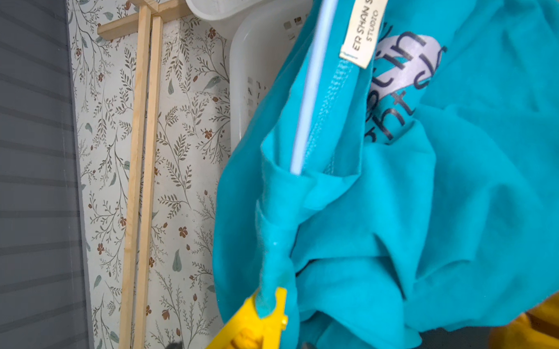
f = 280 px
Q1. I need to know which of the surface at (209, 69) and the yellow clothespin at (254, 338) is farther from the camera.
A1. the surface at (209, 69)

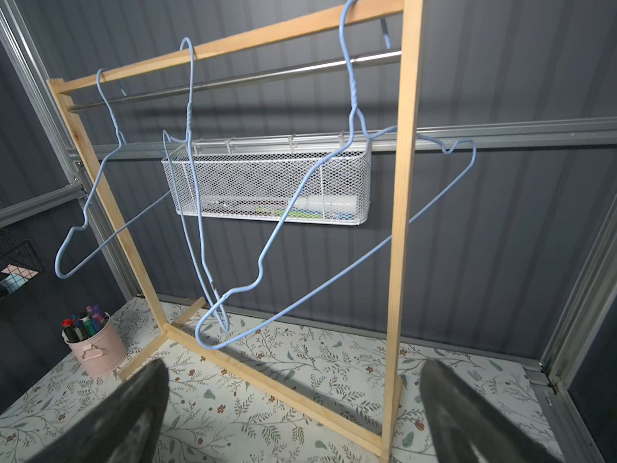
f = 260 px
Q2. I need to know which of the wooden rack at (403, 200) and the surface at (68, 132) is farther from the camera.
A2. the surface at (68, 132)

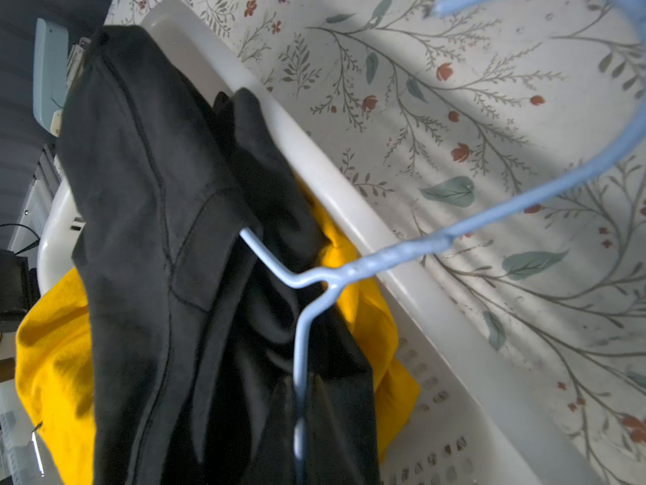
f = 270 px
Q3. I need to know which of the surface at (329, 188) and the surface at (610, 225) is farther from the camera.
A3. the surface at (610, 225)

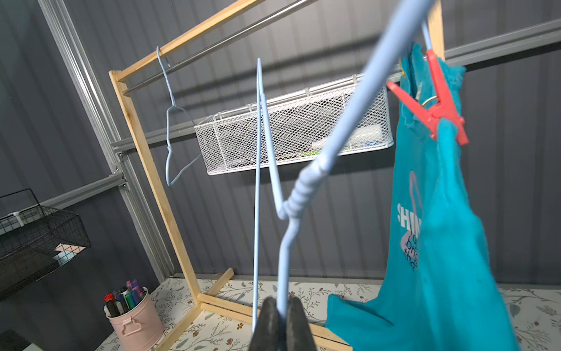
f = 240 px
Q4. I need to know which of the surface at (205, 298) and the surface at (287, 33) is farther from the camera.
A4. the surface at (205, 298)

